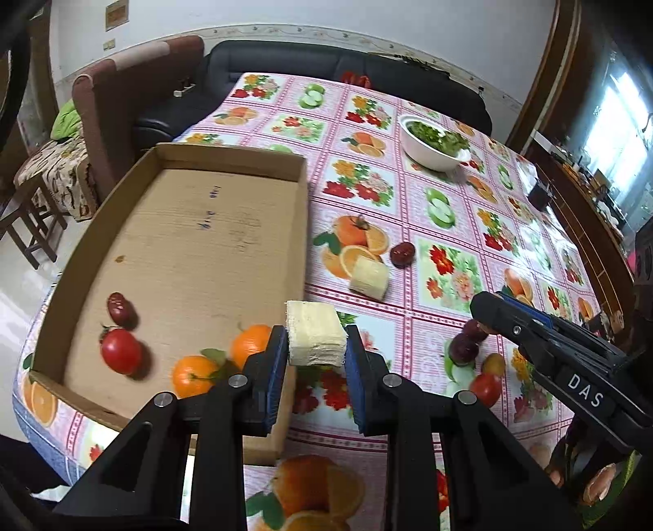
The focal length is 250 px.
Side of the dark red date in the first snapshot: left.
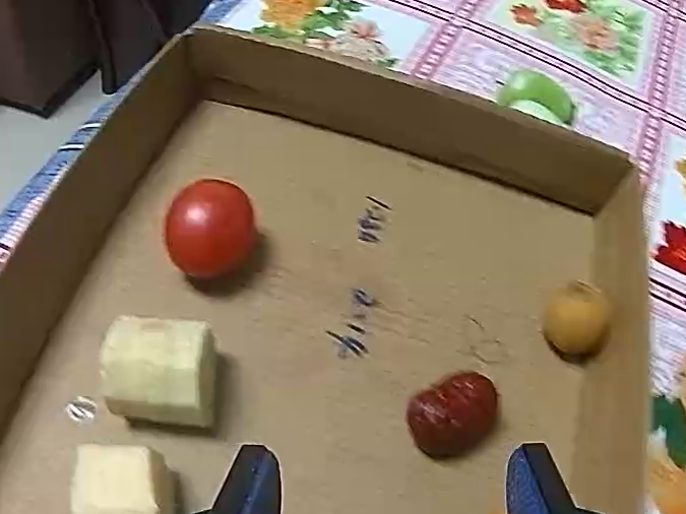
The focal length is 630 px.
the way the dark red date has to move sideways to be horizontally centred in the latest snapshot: left.
